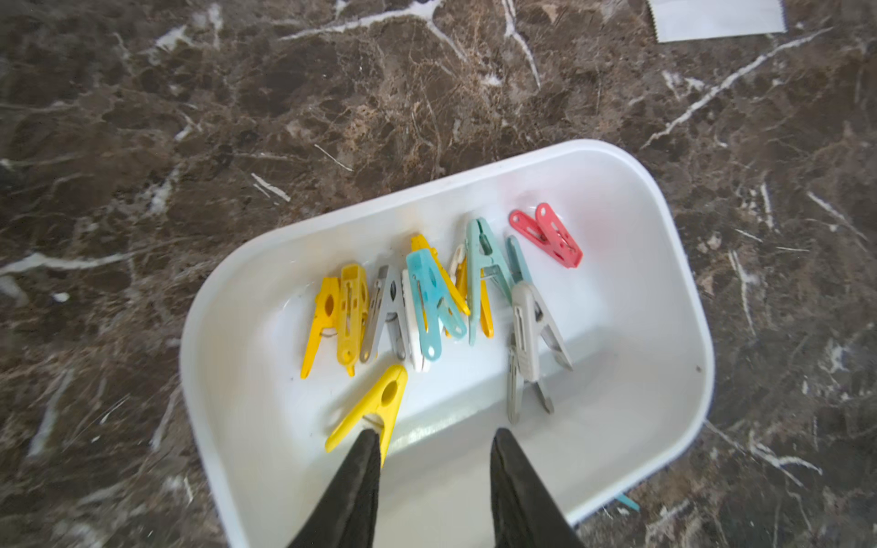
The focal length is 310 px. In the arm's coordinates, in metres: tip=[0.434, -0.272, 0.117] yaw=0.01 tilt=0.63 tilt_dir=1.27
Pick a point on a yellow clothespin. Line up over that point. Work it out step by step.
Yellow clothespin: at (374, 408)
Spot straight below the gripper: (401, 385)
Gap right in the image ≈ -0.015 m
Gap up in the image ≈ -0.011 m
Image right, in the arm's axes = (cos(yaw), sin(yaw)) = (cos(0.01), sin(0.01)) = (1.000, 0.010)
Image up, in the arm's axes = (-sin(yaw), cos(yaw)) = (-0.010, 1.000)
Move = gap right · image right + gap up · image up = -0.015 · (1.000, 0.010) + (-0.011) · (-0.010, 1.000) = (-0.015, -0.011) m
Goal = tip + move = (0.434, -0.272) + (-0.015, -0.011) = (0.419, -0.283) m
Length of the move = √((-0.015)² + (-0.011)²) = 0.019 m
Already lined up (within 0.02 m)? 0.019 < 0.02, so yes
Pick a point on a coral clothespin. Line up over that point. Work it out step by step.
Coral clothespin: at (546, 235)
Spot straight below the gripper: (401, 385)
Gap right in the image ≈ 0.093 m
Gap up in the image ≈ 0.087 m
Image right, in the arm's axes = (cos(yaw), sin(yaw)) = (cos(0.01), sin(0.01)) = (1.000, 0.010)
Image up, in the arm's axes = (-sin(yaw), cos(yaw)) = (-0.010, 1.000)
Move = gap right · image right + gap up · image up = 0.093 · (1.000, 0.010) + 0.087 · (-0.010, 1.000) = (0.092, 0.088) m
Goal = tip + move = (0.434, -0.272) + (0.092, 0.088) = (0.526, -0.184) m
Length of the move = √(0.092² + 0.088²) = 0.127 m
Already lined up (within 0.02 m)? 0.127 ≥ 0.02, so no
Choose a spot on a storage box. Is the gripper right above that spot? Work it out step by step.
Storage box: at (641, 228)
Spot straight below the gripper: (401, 385)
Gap right in the image ≈ 0.136 m
Gap up in the image ≈ 0.086 m
Image right, in the arm's axes = (cos(yaw), sin(yaw)) = (cos(0.01), sin(0.01)) = (1.000, 0.010)
Image up, in the arm's axes = (-sin(yaw), cos(yaw)) = (-0.010, 1.000)
Move = gap right · image right + gap up · image up = 0.136 · (1.000, 0.010) + 0.086 · (-0.010, 1.000) = (0.135, 0.087) m
Goal = tip + move = (0.434, -0.272) + (0.135, 0.087) = (0.569, -0.185) m
Length of the move = √(0.135² + 0.087²) = 0.161 m
Lined up (within 0.02 m)? 0.161 ≥ 0.02, so no
